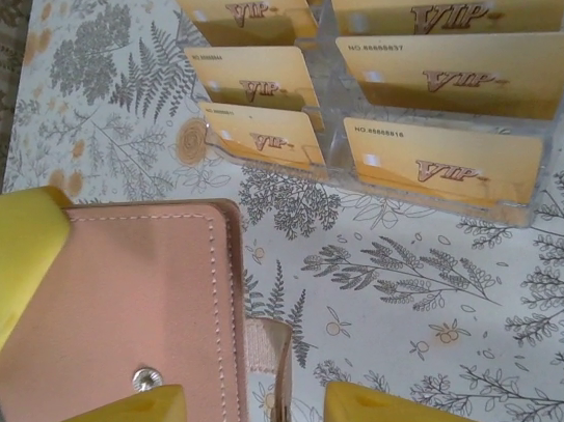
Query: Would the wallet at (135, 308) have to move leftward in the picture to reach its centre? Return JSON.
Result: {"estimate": "no"}
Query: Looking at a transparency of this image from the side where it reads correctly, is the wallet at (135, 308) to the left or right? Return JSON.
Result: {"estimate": "left"}
